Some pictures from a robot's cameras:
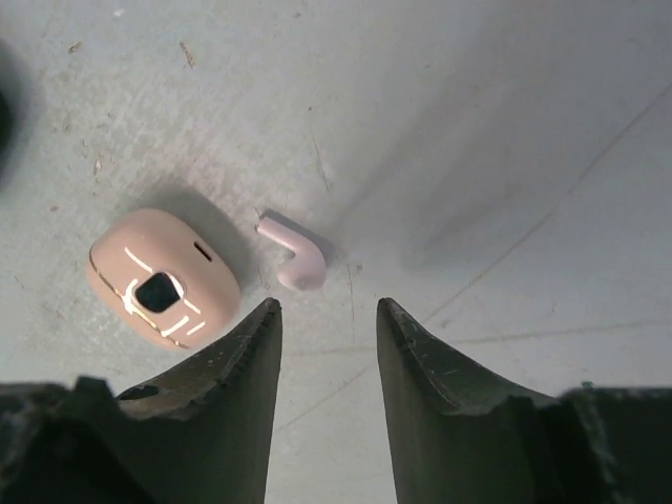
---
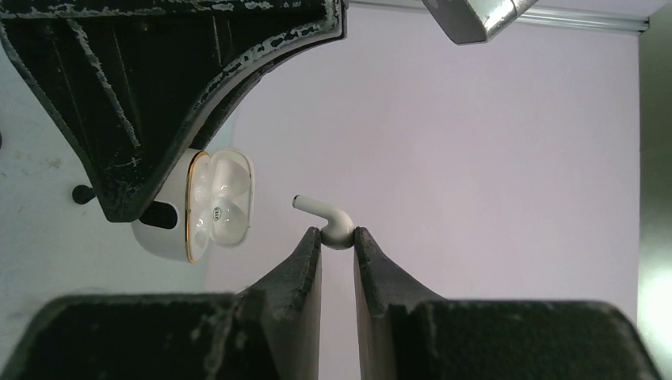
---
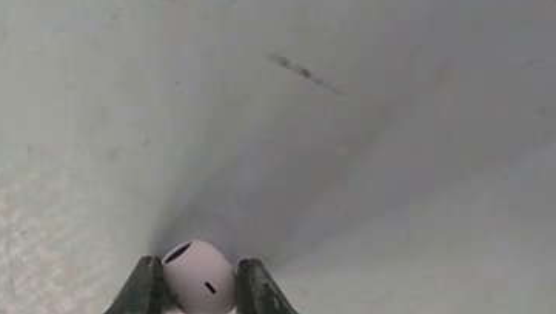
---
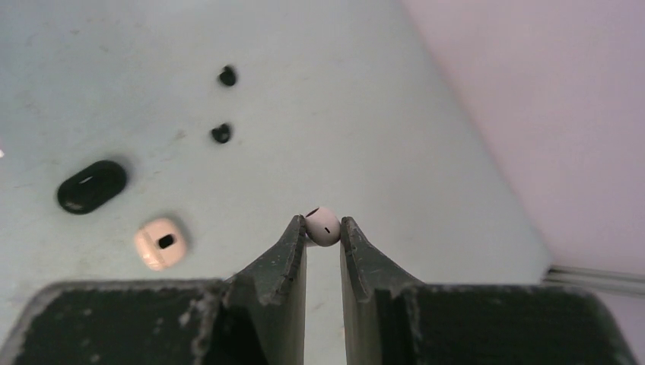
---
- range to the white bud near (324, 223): 0.14 m
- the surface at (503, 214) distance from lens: 0.62 m
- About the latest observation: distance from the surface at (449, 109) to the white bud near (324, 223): 0.52 m
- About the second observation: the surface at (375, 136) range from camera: 0.80 m
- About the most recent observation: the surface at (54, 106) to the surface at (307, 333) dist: 0.39 m
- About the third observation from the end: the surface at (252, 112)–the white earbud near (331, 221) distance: 0.75 m
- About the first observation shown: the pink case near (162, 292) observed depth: 0.15 m
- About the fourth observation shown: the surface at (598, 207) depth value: 0.54 m
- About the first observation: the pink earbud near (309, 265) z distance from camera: 0.17 m
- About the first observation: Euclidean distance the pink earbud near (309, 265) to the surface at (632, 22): 0.12 m
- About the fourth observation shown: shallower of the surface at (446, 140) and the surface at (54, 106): the surface at (54, 106)
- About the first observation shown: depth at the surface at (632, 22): 0.12 m
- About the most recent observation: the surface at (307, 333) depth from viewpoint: 0.43 m
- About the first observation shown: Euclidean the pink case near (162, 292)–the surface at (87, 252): 0.05 m
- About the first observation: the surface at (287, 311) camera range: 0.18 m
